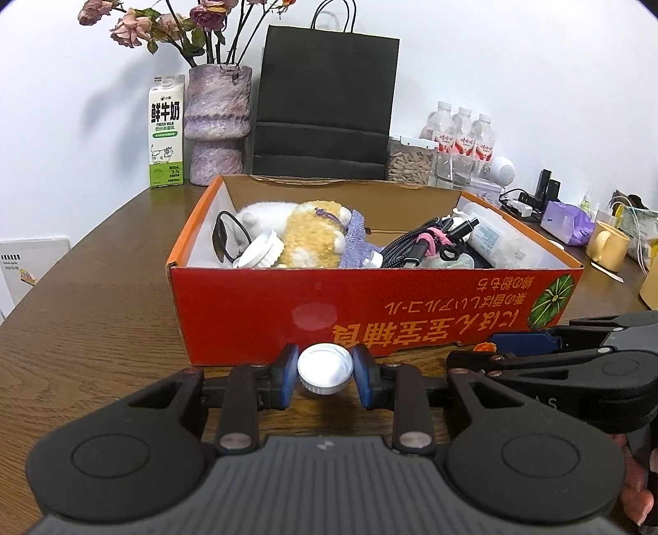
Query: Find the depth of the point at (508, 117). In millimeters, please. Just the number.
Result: 636
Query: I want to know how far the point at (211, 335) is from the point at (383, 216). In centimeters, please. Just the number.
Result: 28.9
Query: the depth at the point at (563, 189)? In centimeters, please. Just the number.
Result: 75.9
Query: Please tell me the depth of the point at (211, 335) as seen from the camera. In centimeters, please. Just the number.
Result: 16.0
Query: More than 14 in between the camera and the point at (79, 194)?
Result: Yes.
